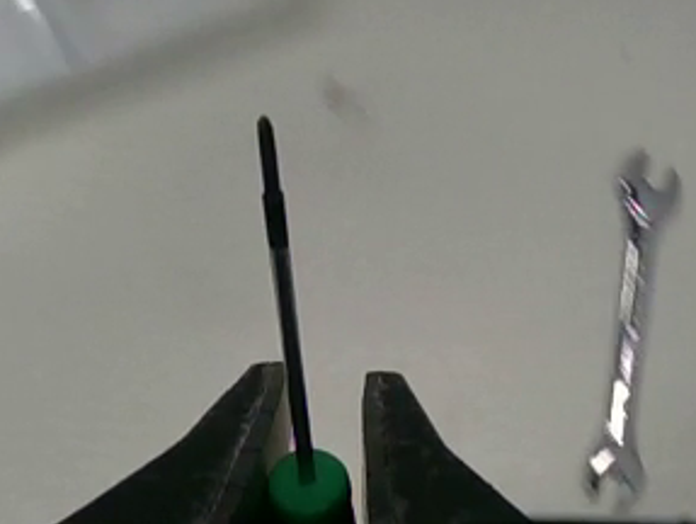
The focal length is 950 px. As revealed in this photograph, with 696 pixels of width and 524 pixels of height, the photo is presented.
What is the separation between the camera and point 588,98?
417 millimetres

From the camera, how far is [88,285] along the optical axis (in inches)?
13.13

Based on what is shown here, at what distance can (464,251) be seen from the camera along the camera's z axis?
38.8 cm

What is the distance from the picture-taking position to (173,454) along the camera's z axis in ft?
0.343

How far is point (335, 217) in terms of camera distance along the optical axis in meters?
0.369

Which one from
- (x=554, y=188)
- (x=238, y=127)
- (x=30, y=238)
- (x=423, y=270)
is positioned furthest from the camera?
(x=554, y=188)

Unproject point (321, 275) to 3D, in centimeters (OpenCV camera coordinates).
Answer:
(-1.0, 0.5, 36.5)

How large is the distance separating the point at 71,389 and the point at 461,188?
0.566ft

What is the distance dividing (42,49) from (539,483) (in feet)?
0.843

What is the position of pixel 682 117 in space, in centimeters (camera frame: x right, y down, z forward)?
(15.4, -6.6, 43.6)

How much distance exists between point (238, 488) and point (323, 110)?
0.945 feet

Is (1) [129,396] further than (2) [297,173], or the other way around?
(2) [297,173]

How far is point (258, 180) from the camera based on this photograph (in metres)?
0.358

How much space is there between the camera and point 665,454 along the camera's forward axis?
16.42 inches

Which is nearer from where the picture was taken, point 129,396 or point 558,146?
point 129,396

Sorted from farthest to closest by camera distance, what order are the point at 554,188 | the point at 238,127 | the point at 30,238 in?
the point at 554,188 → the point at 238,127 → the point at 30,238

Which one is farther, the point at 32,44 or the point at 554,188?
the point at 554,188

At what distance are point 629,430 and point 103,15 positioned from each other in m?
0.274

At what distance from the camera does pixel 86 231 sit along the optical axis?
0.335m

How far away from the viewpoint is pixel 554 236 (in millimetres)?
405

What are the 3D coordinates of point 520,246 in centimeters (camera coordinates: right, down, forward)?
(7.2, -0.6, 39.8)

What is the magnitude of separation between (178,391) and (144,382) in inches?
0.50

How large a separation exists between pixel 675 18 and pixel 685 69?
2.4cm
